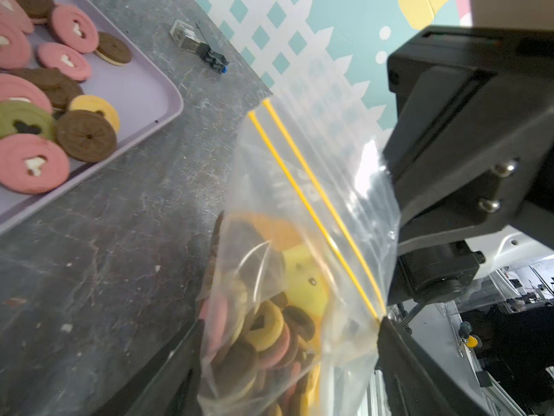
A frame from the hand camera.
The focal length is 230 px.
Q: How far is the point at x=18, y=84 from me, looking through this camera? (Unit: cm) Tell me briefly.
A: The z-distance from the camera to the point at x=18, y=84 is 14.5 centimetres.
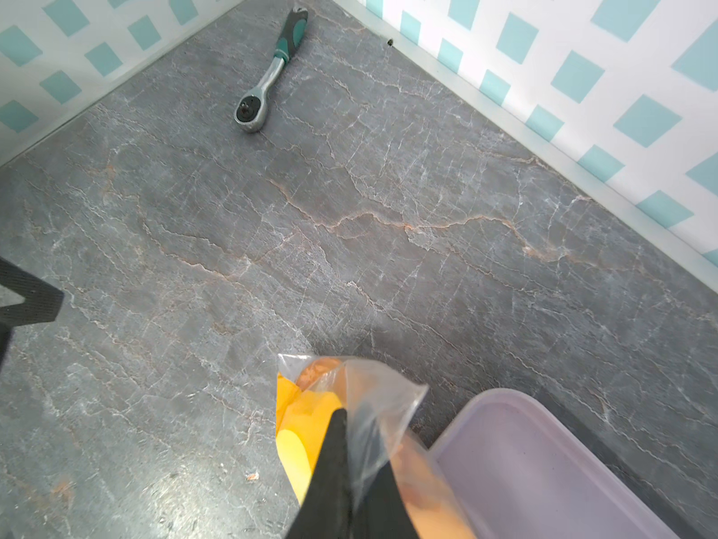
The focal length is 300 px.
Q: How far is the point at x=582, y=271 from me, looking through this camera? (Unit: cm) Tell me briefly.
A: The z-distance from the camera to the point at x=582, y=271 is 24.7 centimetres.
